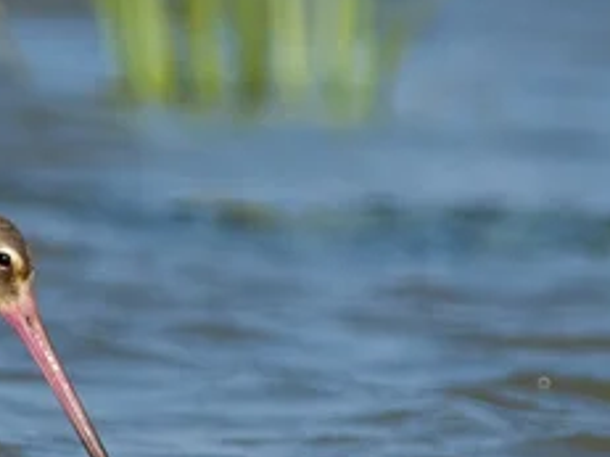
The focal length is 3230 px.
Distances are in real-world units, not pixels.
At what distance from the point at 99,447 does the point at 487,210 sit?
3712mm

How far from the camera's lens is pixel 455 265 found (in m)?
9.64

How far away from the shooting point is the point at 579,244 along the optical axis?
32.5ft

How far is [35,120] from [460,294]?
2.39m

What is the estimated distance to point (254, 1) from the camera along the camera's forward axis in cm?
1067

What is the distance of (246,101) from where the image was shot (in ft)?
35.6

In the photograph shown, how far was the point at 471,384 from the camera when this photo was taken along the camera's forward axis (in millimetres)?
8331

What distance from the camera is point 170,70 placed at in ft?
35.6

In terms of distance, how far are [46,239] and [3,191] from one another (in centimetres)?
68

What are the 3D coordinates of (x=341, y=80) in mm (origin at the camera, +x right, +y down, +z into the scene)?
(122, -489, 10722)

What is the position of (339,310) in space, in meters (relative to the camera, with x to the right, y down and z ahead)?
(0.10, 0.23, 9.08)

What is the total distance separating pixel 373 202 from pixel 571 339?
1.61 metres

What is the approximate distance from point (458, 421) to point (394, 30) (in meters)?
2.84

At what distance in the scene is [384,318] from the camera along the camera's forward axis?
901 cm

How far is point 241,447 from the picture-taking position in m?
7.69

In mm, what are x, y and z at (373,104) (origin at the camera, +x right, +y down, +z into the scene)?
(233, -422, 11023)

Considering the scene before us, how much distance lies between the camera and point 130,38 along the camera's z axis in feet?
35.0
